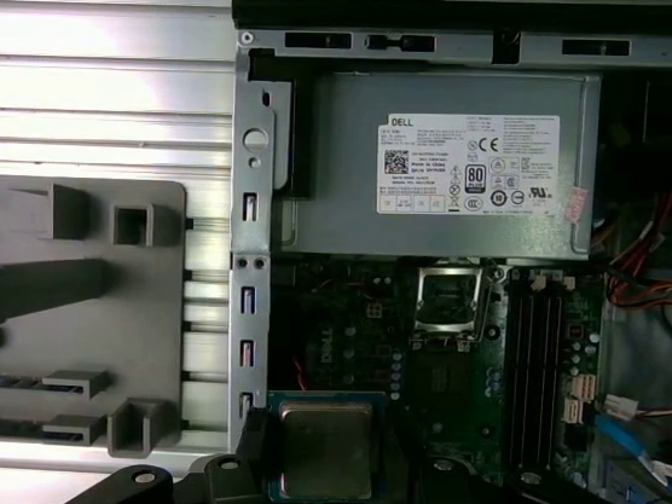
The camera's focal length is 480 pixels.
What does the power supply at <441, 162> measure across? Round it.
Maybe 8cm.

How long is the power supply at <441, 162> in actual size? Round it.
It's 12cm long.

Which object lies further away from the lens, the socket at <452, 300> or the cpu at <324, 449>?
I think the socket.

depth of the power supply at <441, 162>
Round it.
Approximately 21cm.

